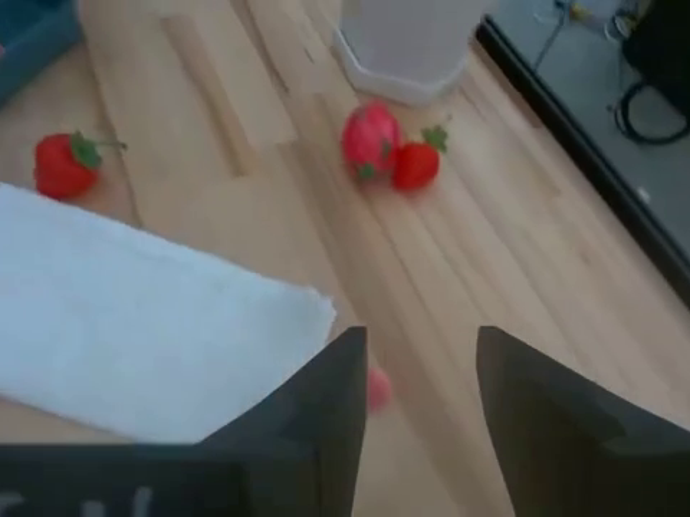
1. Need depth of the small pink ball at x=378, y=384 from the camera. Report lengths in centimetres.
28 cm
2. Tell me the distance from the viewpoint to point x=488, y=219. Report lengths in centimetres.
39 cm
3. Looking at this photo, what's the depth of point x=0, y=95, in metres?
0.36 m
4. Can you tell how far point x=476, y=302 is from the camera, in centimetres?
35 cm
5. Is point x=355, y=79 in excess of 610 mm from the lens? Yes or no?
no
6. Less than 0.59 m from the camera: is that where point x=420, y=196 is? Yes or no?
yes
